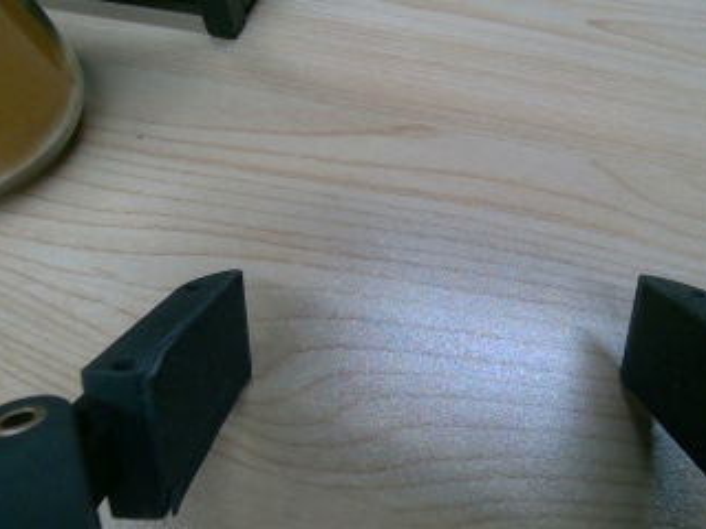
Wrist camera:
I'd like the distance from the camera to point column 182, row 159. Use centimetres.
15.0 centimetres
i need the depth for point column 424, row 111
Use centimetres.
15.4 centimetres
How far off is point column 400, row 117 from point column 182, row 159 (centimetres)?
6.9 centimetres
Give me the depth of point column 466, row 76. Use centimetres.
16.1 centimetres
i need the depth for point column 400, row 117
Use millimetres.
153 millimetres
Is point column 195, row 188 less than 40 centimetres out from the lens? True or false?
True
